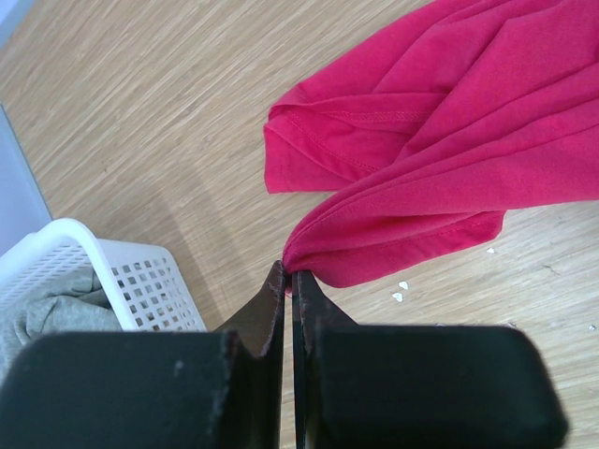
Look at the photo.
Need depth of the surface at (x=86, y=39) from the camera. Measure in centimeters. About 37.3cm from the camera.
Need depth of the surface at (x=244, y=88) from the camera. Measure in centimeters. About 31.0cm from the camera.
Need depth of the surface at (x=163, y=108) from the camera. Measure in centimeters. About 34.6cm from the camera.
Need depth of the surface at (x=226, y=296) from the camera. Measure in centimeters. About 34.5cm from the camera.
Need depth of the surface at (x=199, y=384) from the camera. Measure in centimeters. About 3.1cm from the camera.
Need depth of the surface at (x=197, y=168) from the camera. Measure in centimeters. About 33.9cm from the camera.
